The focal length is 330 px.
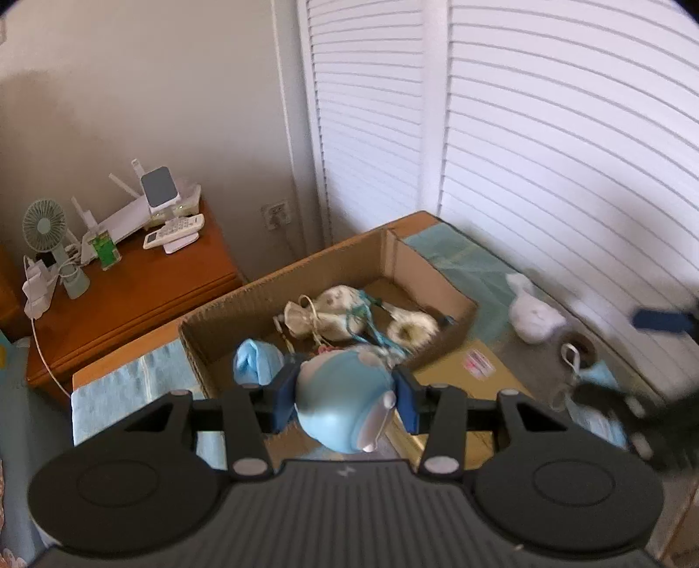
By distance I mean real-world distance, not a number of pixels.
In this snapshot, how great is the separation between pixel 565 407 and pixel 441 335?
15.3 centimetres

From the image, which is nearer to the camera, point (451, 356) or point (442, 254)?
point (451, 356)

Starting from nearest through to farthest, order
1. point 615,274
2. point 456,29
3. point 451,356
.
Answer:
point 451,356, point 615,274, point 456,29

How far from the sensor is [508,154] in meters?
0.329

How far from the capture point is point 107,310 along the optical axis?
46.1cm

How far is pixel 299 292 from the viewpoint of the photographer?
318 mm

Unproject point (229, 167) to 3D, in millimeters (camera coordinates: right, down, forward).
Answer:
(-312, -338, 784)

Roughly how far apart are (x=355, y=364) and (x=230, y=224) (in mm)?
859

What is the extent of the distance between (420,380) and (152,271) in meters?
0.519

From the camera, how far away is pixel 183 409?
7.9 cm

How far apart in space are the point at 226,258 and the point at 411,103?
41.0cm

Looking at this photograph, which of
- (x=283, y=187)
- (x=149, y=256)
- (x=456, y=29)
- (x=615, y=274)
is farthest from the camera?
(x=283, y=187)

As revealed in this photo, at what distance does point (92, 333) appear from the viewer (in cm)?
42.4

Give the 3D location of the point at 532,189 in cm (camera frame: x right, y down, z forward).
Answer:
(21.7, -12.3, 32.3)

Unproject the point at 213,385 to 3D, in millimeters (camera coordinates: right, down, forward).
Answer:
(-120, 82, 270)

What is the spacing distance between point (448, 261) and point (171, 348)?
34.9 cm

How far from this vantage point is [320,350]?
281 mm

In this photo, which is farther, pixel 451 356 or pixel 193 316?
pixel 193 316

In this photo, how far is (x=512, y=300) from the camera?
1.122ft

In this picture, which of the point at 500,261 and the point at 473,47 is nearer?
the point at 473,47

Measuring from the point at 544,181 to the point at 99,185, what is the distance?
0.886 m

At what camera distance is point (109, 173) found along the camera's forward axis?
0.596 meters

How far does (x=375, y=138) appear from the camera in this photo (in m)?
0.601
